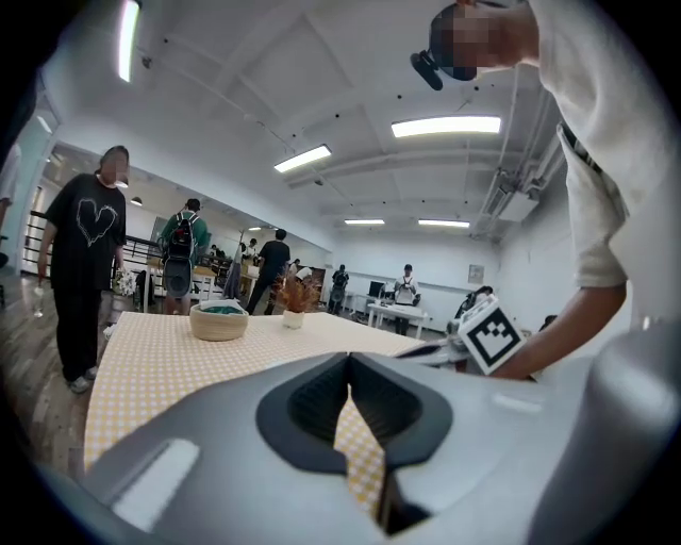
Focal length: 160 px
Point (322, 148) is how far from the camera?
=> Along the camera's viewing axis, point (322, 148) is 1.92 m out.
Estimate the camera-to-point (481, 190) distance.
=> From where the picture was taken, point (481, 190) is about 2.54 m away.
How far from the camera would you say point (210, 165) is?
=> The depth of point (210, 165) is 2.23 m.
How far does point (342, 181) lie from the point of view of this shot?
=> The distance from the camera to point (342, 181) is 3.56 m.
